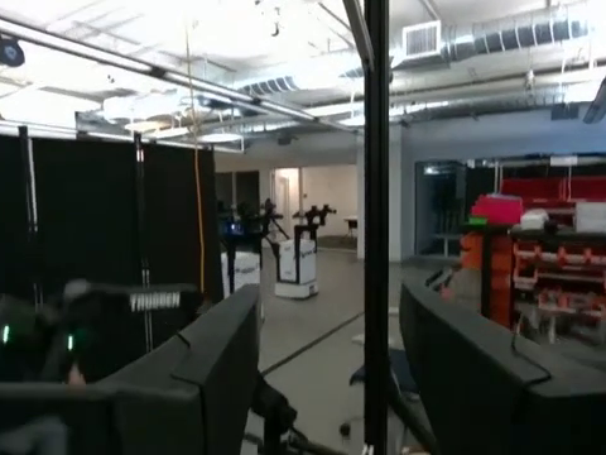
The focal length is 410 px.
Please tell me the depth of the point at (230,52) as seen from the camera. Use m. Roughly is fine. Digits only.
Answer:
3.9
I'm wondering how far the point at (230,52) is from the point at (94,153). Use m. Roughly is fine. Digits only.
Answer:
2.3
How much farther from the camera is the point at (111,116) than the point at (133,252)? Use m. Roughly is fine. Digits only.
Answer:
2.7
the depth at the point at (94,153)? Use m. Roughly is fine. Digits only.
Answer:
2.1
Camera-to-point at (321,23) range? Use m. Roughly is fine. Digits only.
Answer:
3.4
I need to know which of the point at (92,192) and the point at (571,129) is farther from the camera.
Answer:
point at (571,129)
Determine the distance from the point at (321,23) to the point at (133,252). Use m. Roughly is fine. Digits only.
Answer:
2.4
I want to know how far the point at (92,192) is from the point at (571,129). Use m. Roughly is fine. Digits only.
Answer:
4.9
